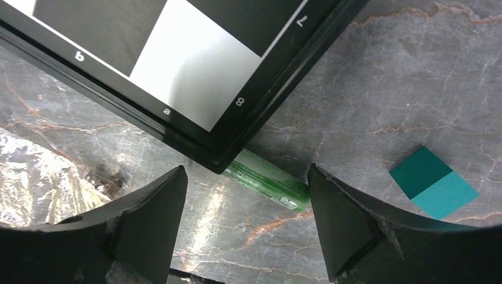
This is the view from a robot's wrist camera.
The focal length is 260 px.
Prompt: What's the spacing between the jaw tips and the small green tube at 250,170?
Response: My estimate: 1.2 cm.

